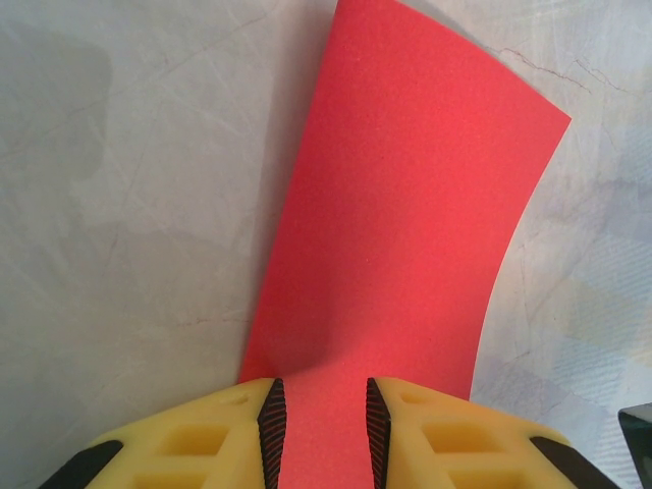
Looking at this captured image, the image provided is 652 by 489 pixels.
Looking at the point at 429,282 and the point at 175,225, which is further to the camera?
the point at 429,282

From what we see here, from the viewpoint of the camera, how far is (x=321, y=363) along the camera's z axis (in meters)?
0.102

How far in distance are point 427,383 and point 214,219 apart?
97 millimetres

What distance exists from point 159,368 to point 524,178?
0.129m

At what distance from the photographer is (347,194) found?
94 mm

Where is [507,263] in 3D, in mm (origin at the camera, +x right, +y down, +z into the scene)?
(69, 6, 146)

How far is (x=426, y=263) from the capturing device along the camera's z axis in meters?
0.119

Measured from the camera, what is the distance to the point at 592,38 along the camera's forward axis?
14.3cm

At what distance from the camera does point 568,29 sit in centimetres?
13.2

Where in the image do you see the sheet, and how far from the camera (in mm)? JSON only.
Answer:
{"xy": [408, 204], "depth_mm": 107}

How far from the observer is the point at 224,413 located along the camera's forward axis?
7.2 centimetres

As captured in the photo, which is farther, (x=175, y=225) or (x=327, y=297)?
(x=327, y=297)

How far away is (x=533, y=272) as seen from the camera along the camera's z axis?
161 mm

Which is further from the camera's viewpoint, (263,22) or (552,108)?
(552,108)

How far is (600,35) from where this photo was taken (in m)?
0.146

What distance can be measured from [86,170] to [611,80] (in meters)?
0.193

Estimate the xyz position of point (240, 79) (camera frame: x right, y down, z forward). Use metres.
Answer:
(-0.014, -0.029, 0.070)

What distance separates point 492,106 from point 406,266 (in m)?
0.055
